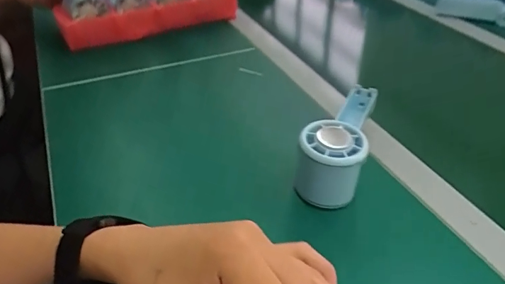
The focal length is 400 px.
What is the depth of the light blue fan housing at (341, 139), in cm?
39.6
